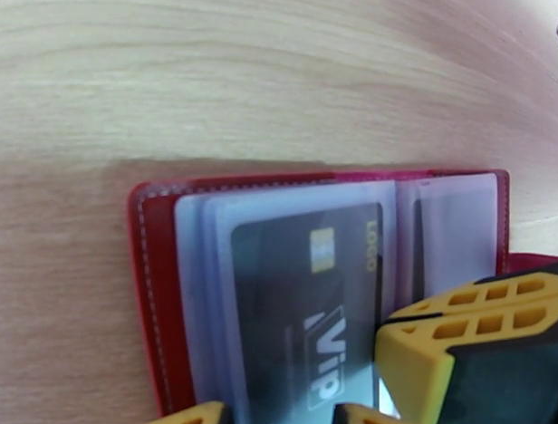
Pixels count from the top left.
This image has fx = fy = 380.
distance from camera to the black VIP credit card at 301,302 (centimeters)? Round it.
10 cm.
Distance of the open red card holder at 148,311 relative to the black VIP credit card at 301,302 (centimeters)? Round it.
4 cm.
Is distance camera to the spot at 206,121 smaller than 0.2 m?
Yes.
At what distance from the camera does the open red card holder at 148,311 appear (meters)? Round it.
0.09 m.
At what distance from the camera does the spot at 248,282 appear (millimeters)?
89 mm.
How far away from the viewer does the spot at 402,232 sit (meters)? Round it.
0.12 m.
